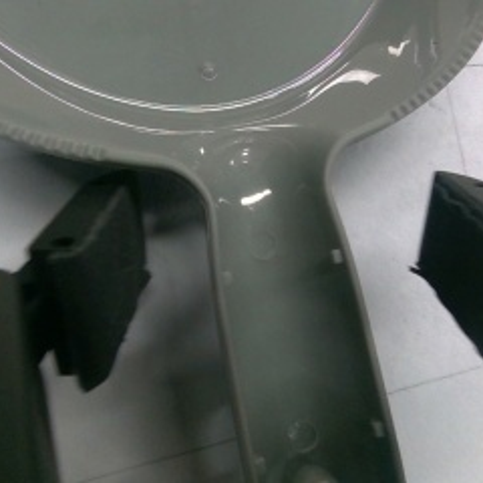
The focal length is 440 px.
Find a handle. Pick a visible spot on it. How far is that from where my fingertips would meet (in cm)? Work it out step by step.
Where the fingertips would meet: at (277, 222), depth ~ 10.8 cm
Handle: at (308, 393), depth ~ 8.6 cm
Forward = object depth - fingertip depth = 8.6 - 10.8 = -2.2 cm
Right of the fingertips ~ 0.5 cm
Down from the fingertips ~ 3.5 cm
Total distance = sqrt(forward**2 + right**2 + down**2) = sqrt((-2.2)**2 + 0.5**2 + 3.5**2) = 4.2 cm
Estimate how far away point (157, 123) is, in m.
0.11
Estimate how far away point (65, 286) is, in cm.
6.7
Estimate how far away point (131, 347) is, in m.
0.11
